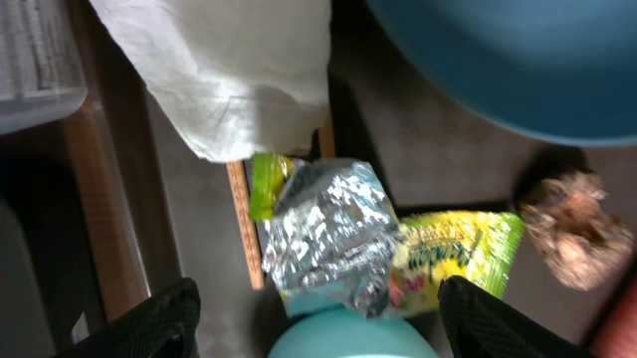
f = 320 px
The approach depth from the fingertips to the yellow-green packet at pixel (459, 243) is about 7 centimeters.
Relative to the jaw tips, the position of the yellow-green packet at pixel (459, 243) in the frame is higher.
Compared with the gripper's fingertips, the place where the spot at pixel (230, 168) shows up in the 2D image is higher.
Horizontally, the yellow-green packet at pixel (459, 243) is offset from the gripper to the right.
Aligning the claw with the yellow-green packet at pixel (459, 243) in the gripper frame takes 7 centimeters right and 3 centimeters down.
